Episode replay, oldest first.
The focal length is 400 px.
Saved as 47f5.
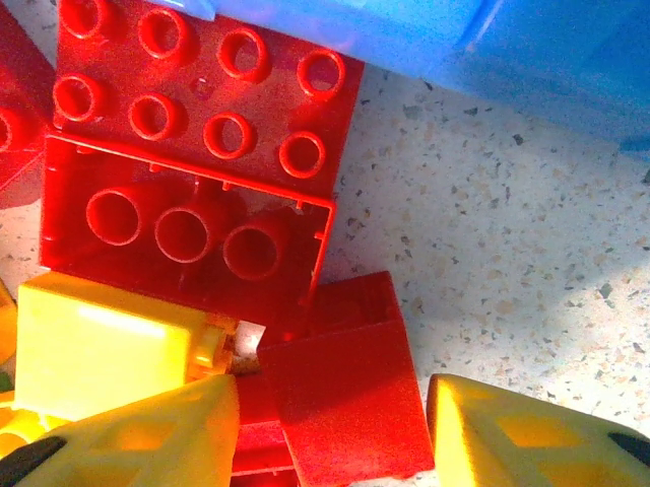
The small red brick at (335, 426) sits 9cm from the camera.
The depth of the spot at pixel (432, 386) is 9cm.
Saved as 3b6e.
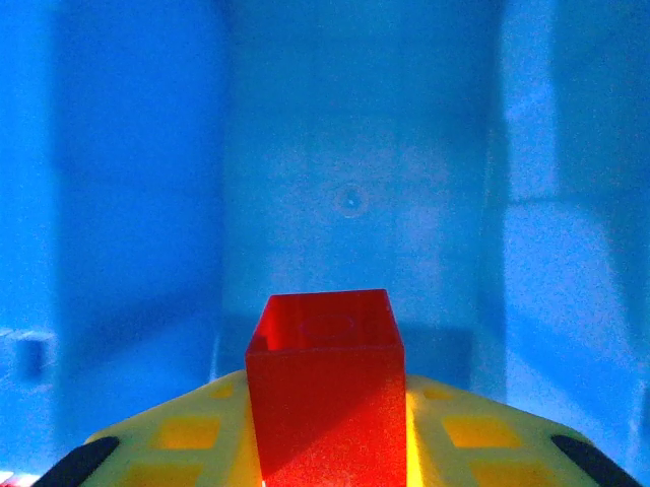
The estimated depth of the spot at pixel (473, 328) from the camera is 19cm.
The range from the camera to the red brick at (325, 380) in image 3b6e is 8cm.
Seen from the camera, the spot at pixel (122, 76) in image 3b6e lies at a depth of 11cm.
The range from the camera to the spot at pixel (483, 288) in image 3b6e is 18cm.
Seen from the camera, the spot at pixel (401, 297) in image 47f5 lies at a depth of 11cm.
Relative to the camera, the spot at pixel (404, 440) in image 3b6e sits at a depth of 8cm.
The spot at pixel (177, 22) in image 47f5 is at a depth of 7cm.
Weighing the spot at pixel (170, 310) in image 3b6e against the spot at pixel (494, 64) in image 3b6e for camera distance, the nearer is the spot at pixel (170, 310) in image 3b6e.
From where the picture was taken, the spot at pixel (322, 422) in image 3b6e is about 8cm away.
